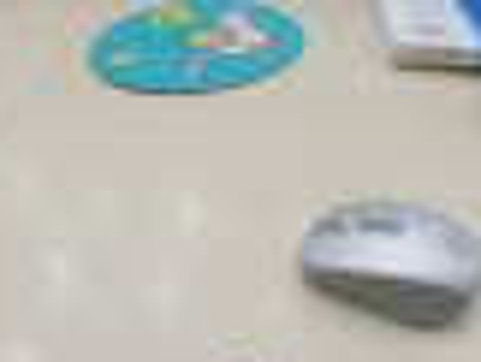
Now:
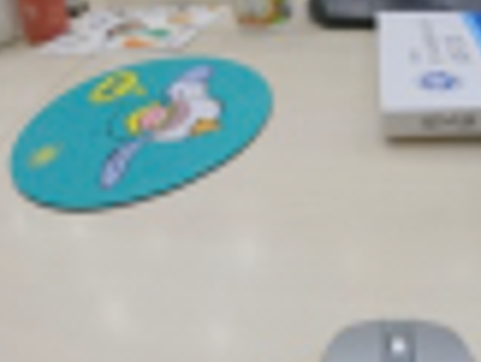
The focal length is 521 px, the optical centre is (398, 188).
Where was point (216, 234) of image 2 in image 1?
[285, 111]
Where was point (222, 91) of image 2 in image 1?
[264, 24]
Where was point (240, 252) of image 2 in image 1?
[304, 121]
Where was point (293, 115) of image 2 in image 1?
[322, 45]
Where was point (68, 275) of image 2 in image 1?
[173, 132]
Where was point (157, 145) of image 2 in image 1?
[222, 55]
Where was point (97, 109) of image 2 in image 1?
[160, 30]
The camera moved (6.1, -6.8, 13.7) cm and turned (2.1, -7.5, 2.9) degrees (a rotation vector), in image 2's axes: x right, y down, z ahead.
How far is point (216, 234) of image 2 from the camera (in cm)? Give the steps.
Match in image 1: (285, 111)
Lens distortion: too large to triangulate
Depth ≈ 27.4 cm
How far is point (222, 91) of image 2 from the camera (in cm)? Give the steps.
Match in image 1: (264, 24)
Lens distortion: too large to triangulate
Depth ≈ 39.7 cm
